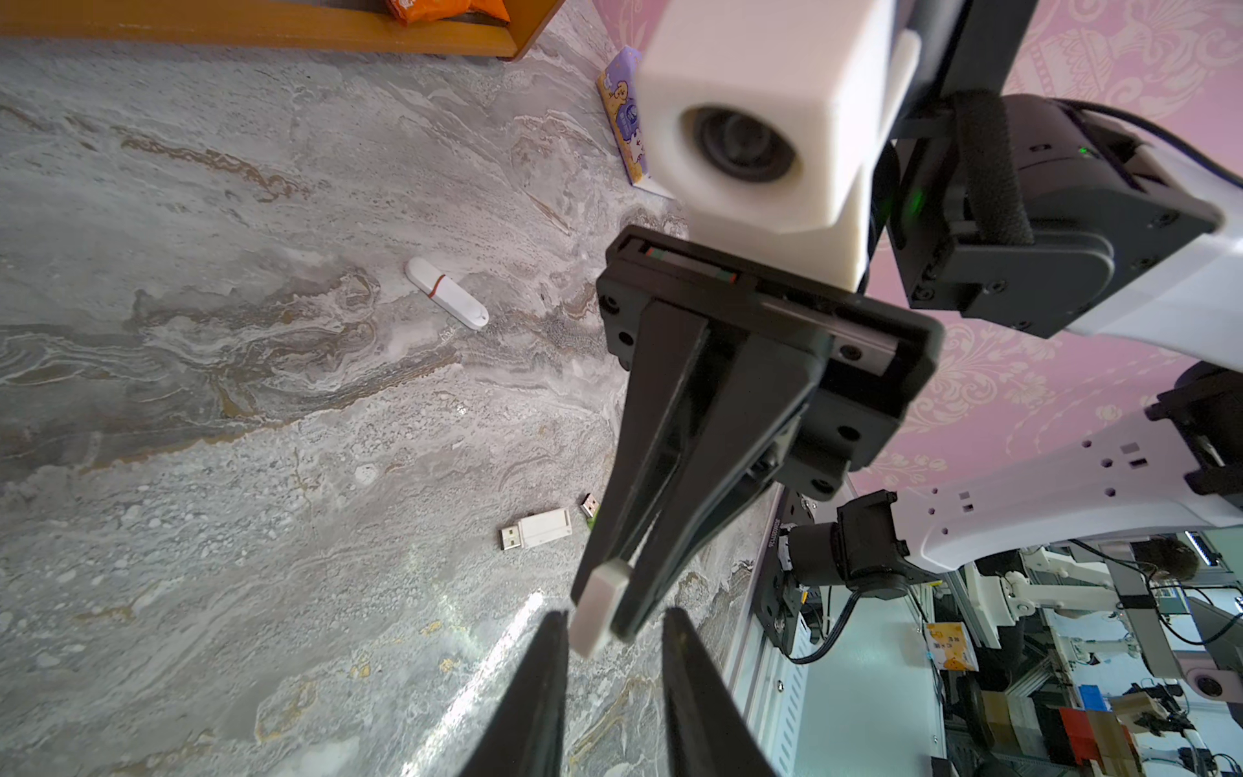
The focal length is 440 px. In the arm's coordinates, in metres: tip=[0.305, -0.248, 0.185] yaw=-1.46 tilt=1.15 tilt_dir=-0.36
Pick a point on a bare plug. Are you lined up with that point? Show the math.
Bare plug: pixel (539, 529)
Where the gripper would land, going straight down: (590, 628)
Offset right in the image ~ 0.096 m (measured in the arm's xy plane; from this camera angle, the point appears left of the landing spot)
Offset up in the image ~ 0.053 m
Image right, in the arm's axes = (cos(yaw), sin(yaw)) = (cos(-1.46), sin(-1.46)) = (0.111, -0.994)
Image up, in the arm's axes = (-sin(yaw), cos(yaw)) = (0.994, 0.111)
Move = offset right * image right + offset up * image up = 0.096 * (0.111, -0.994) + 0.053 * (0.994, 0.111) = (0.063, -0.090) m
Target = tip + move = (0.305, -0.248) + (0.063, -0.090) = (0.368, -0.338) m
Length of the move = sqrt(0.063**2 + (-0.090)**2) = 0.110 m
Lined up (within 0.02 m)? 0.110 >= 0.02, so no
